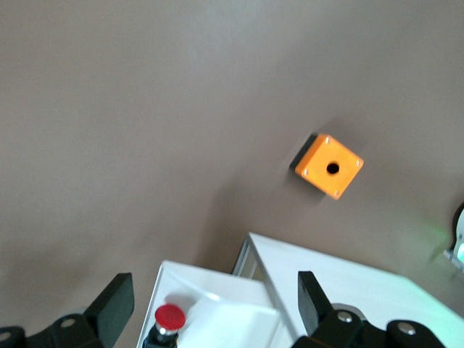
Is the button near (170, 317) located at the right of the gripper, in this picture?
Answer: Nope
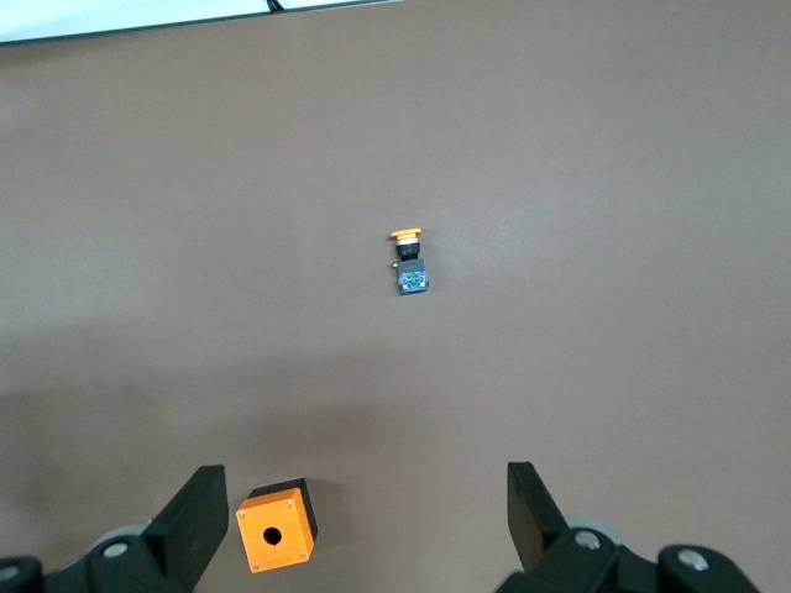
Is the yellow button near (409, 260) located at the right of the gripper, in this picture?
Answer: Yep
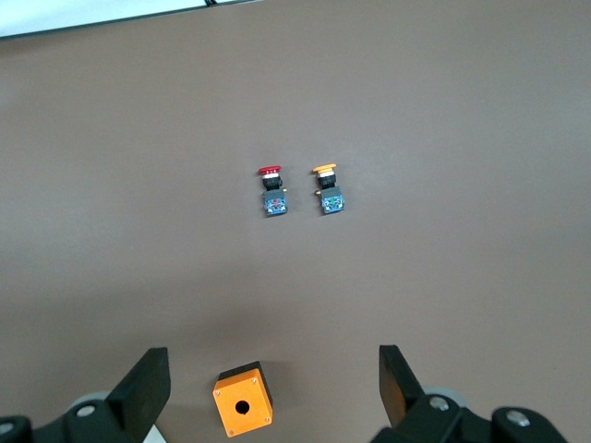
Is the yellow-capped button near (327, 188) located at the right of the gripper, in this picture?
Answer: Yep
